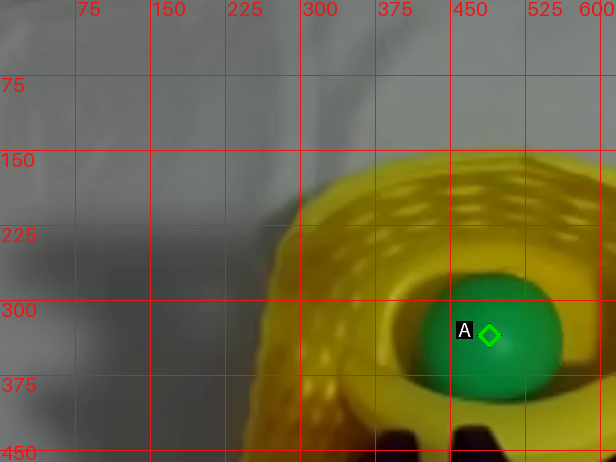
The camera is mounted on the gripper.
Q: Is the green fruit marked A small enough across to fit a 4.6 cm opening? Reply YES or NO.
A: NO
